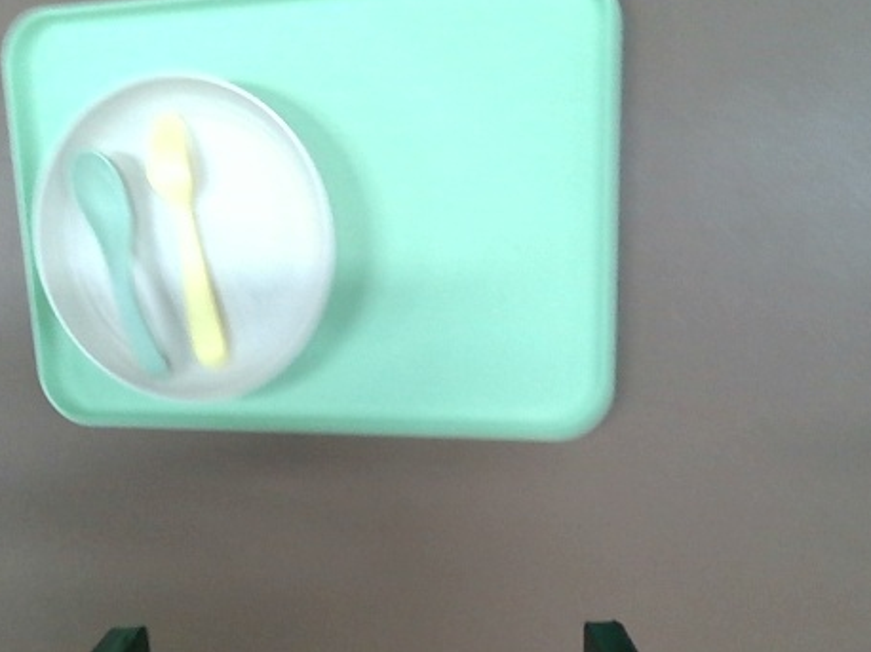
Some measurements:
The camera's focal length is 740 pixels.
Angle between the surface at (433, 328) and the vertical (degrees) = 90
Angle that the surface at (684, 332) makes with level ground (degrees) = 0
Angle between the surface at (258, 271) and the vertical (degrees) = 87
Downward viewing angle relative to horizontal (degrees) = 78
